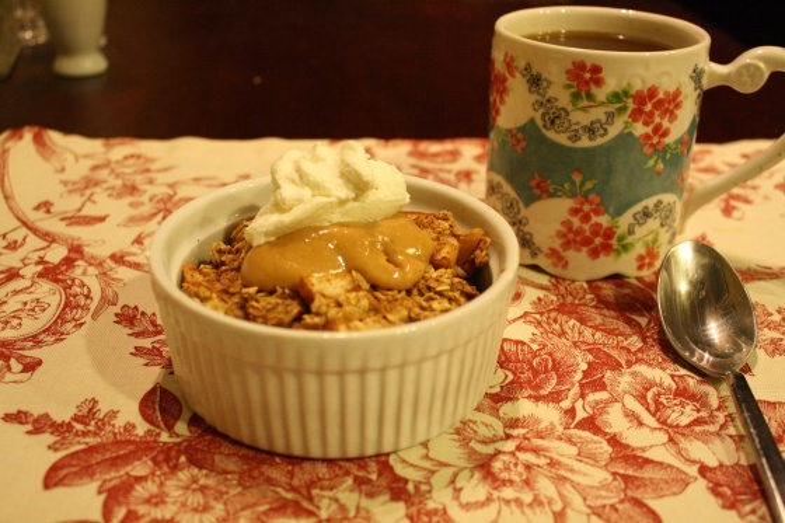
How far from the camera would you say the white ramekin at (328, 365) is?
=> approximately 0.284 m
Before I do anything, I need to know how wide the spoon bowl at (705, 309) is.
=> approximately 0.029 m
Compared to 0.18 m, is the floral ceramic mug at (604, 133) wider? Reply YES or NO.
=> NO
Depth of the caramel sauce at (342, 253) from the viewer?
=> approximately 0.315 m
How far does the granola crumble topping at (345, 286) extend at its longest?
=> approximately 0.083 m
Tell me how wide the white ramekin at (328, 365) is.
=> approximately 0.088 m
